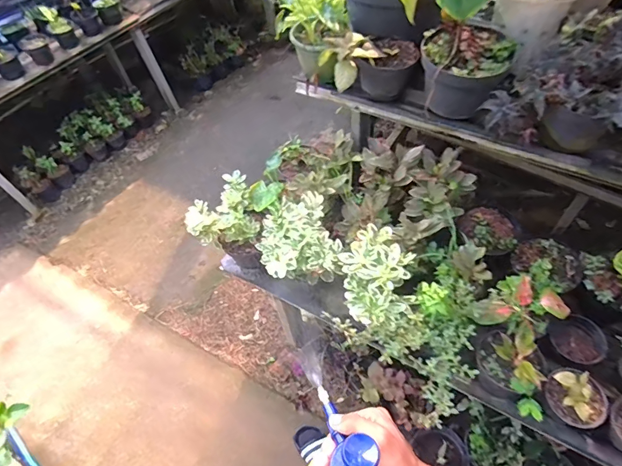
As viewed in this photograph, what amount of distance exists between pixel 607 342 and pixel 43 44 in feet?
8.597

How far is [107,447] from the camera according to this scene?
1429 millimetres

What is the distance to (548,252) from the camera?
107.7 centimetres

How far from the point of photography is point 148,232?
2.035m

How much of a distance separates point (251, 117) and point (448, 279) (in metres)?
2.039

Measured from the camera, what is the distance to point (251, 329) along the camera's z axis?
1676 millimetres

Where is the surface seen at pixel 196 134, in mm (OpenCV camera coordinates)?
(-767, -660, 2613)

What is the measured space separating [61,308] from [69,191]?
0.881 metres

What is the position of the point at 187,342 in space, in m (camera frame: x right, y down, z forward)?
(-0.525, 0.468, 1.659)

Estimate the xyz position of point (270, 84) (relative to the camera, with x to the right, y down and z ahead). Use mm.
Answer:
(-273, -995, 2609)

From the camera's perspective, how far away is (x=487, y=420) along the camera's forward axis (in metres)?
1.306

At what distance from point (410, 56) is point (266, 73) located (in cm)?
181.0

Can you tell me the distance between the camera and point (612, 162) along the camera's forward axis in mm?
920

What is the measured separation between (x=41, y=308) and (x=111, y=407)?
0.680 meters

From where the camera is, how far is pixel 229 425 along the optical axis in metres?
1.441

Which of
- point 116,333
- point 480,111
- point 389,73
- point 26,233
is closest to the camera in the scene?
point 480,111

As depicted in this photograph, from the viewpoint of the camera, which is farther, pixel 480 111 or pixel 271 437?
pixel 271 437

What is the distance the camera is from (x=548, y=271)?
3.365 feet

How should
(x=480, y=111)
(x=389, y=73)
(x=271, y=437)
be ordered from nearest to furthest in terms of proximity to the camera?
(x=480, y=111), (x=389, y=73), (x=271, y=437)

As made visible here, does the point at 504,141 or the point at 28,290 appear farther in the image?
the point at 28,290

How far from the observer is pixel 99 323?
174.5cm

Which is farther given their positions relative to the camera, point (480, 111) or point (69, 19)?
point (69, 19)

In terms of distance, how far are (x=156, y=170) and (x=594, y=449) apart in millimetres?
2330
